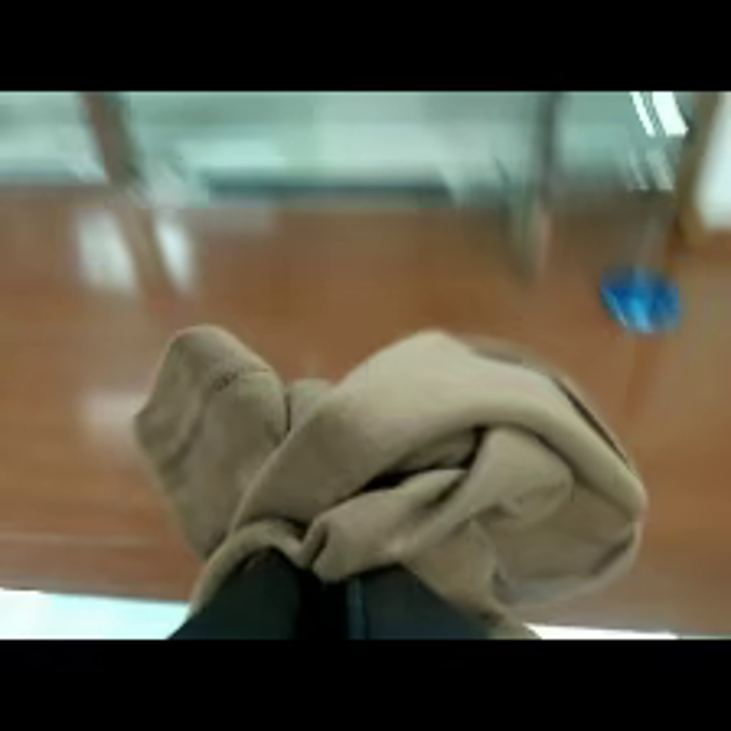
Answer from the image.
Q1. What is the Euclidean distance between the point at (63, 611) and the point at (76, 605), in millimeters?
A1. 14 mm

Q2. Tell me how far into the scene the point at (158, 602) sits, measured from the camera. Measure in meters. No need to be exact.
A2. 0.77 m

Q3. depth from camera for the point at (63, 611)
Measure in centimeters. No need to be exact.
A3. 77 cm

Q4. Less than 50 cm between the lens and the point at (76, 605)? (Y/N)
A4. N

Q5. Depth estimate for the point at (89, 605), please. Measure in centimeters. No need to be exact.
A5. 77 cm

